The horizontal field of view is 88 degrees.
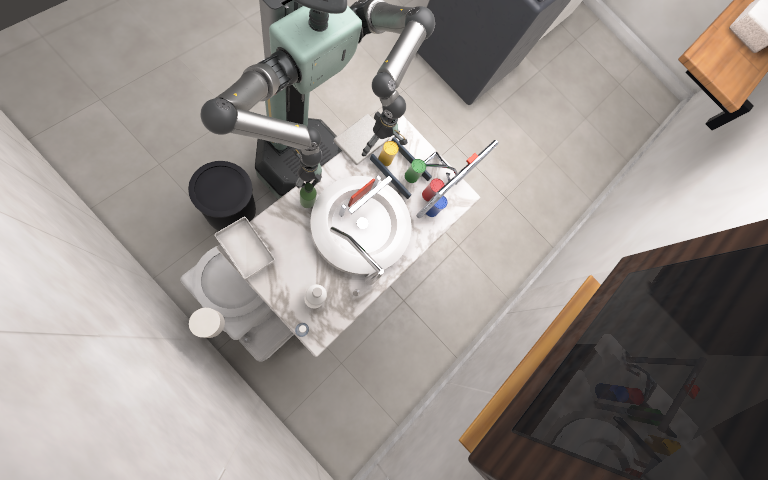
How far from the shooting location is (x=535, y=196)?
9.785ft

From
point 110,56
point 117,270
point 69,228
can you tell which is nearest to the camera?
point 69,228

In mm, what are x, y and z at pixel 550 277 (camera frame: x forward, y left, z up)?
(2520, -1055, -238)

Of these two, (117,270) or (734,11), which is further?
(734,11)

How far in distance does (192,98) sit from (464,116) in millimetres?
1908

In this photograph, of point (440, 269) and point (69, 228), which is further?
point (440, 269)

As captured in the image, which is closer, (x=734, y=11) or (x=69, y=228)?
(x=69, y=228)

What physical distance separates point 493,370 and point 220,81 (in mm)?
2475

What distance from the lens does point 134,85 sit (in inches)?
99.50

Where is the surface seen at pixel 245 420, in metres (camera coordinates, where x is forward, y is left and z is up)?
(1.560, 0.543, -0.708)

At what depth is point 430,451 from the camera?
1.856 m

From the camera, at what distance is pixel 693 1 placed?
10.165ft

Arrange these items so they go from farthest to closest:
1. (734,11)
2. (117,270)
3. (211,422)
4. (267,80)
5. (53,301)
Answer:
(734,11), (117,270), (267,80), (211,422), (53,301)

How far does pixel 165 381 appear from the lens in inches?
44.34

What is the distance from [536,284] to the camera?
2611 mm

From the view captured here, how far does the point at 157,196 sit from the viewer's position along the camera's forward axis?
7.839 ft

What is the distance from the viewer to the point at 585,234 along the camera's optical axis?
268.0cm

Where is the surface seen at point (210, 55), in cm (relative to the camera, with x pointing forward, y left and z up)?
(269.2, 117.4, 124.9)

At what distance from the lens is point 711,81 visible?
180.2 centimetres

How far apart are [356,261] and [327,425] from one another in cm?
118.2

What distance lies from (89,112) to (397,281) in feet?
7.088

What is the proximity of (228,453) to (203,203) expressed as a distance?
135.3 centimetres

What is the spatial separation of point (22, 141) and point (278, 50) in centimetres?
173.3
